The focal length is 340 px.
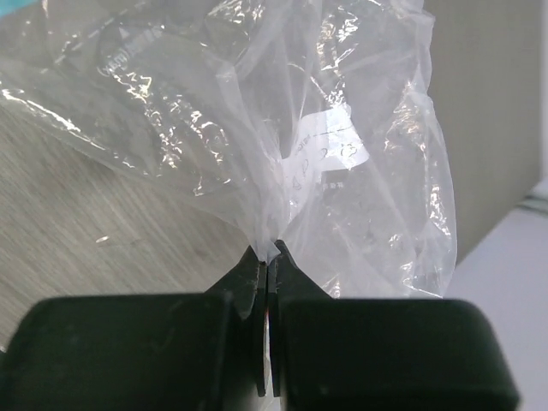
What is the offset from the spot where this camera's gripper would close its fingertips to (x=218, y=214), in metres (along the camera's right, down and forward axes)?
(-0.045, -0.010, 0.133)

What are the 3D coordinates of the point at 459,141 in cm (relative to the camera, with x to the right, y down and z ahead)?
(24.1, -8.3, 43.5)

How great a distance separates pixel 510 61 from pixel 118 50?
19.09 inches

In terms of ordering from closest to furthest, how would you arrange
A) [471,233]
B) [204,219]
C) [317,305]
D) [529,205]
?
[317,305] → [204,219] → [471,233] → [529,205]

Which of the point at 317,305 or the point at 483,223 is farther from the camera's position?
the point at 483,223

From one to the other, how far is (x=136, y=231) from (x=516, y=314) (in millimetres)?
513

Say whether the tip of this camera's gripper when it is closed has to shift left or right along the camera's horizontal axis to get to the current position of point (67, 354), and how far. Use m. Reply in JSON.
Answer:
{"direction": "left", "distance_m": 0.017}

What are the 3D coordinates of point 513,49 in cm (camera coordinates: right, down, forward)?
(31.6, -20.7, 44.1)

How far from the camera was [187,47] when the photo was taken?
23.5 cm

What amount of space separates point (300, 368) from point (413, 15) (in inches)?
15.02

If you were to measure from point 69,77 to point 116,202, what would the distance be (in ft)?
0.284

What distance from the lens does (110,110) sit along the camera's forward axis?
22.4 centimetres

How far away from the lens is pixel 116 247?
9.89 inches

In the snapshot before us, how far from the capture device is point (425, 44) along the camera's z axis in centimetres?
34.8

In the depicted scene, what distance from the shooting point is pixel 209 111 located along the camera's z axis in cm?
23.9

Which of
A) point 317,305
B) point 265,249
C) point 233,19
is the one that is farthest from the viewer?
point 233,19

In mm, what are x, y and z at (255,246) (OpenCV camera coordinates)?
(-8, 16, 128)

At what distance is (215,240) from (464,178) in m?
0.368

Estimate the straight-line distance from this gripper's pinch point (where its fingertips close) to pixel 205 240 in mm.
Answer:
150

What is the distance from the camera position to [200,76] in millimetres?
238

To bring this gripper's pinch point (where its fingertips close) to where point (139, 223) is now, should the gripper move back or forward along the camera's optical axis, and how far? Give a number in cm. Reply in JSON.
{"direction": "forward", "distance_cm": 10.6}

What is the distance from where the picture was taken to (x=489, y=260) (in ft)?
1.800

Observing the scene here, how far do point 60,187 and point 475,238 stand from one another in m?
0.563

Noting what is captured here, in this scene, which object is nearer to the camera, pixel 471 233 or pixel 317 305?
pixel 317 305

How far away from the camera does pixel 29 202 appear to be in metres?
0.215

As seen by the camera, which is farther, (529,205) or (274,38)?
(529,205)

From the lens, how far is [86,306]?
3.5 centimetres
